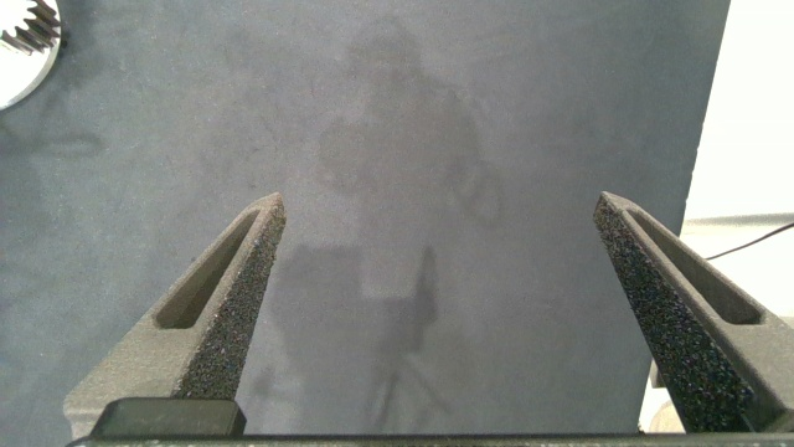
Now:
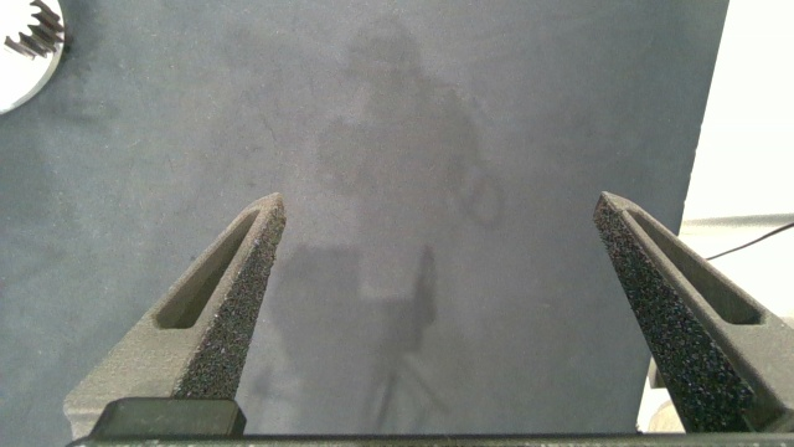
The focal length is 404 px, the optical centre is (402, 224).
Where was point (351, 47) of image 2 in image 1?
[352, 48]
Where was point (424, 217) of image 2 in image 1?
[425, 218]
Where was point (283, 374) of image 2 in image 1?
[284, 375]
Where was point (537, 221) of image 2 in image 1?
[538, 222]
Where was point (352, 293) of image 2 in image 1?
[353, 294]
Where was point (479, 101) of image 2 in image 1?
[480, 101]
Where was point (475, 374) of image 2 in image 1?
[476, 375]
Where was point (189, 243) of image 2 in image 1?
[190, 245]
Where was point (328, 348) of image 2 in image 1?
[329, 349]
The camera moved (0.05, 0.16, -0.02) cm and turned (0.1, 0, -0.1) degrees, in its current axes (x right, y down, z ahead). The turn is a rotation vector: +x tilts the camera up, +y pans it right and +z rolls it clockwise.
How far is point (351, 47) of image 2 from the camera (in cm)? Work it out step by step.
Match in image 1: (352, 48)
Lens distortion: small
With the camera's turn undone = (352, 48) rotated by (-0.1, 0, 0.1) degrees = (352, 49)
Disparity in y = 49 - 47 = 2 px, too small to triangulate
Depth by eye ≈ 33.1 cm
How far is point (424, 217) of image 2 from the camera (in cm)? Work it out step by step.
Match in image 1: (425, 218)
Lens distortion: small
With the camera's turn undone = (425, 218) rotated by (-0.1, 0, 0.1) degrees = (425, 219)
Disparity in y = 219 - 217 = 2 px, too small to triangulate
Depth by eye ≈ 33.8 cm
